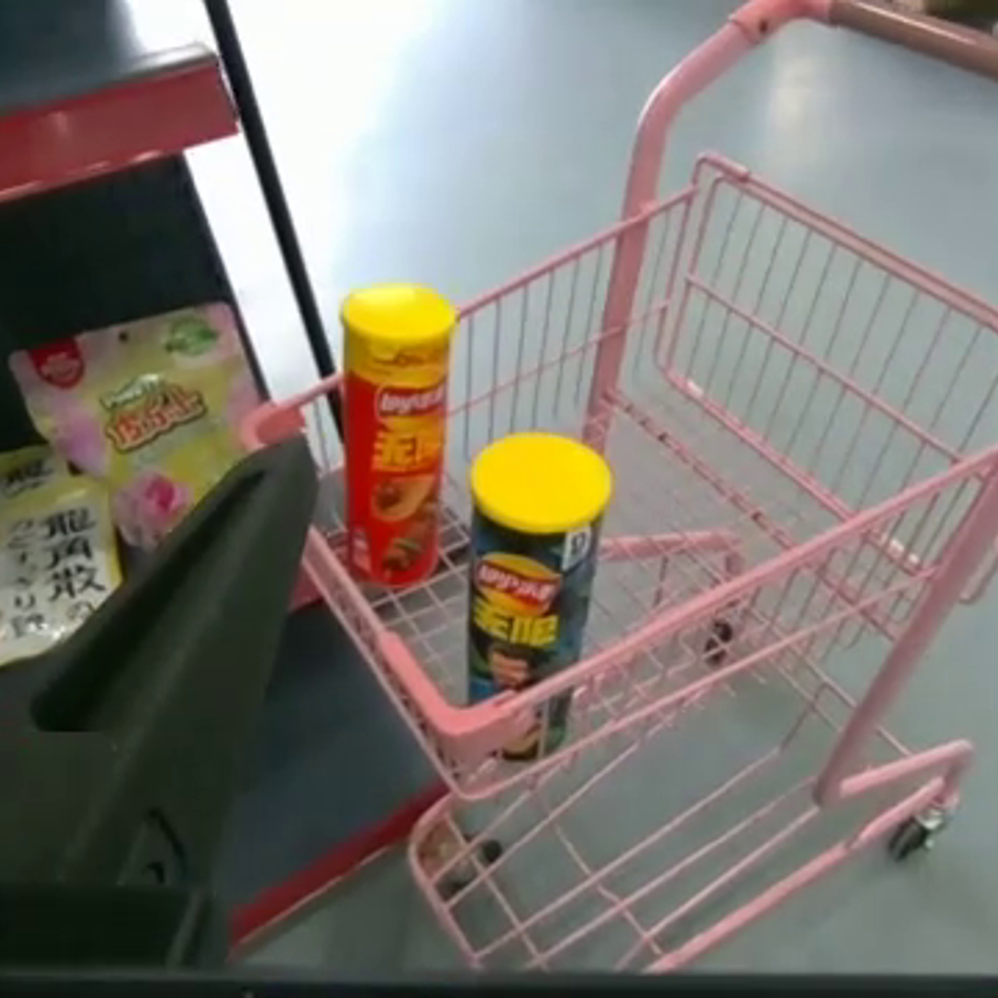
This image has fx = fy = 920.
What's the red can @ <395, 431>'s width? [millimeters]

Around 62 millimeters.

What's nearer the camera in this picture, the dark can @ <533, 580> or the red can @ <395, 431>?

The dark can.

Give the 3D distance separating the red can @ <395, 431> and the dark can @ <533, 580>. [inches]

Around 7.0 inches.

